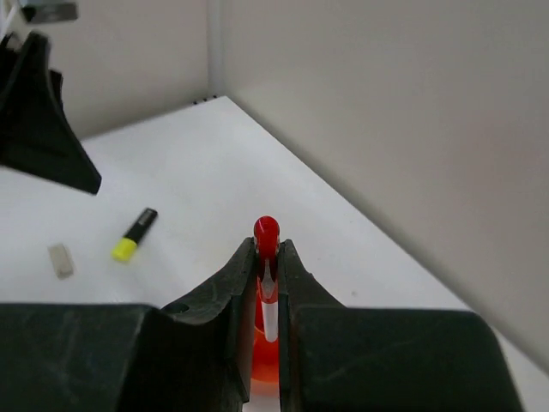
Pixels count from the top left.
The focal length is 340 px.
The spot at x=371, y=265 closer than 0.4m to the lens?
no
The eraser at x=60, y=260 closer than 0.7m to the lens?
yes
The thin red pen at x=267, y=234 closer than 0.18m to the lens?
yes
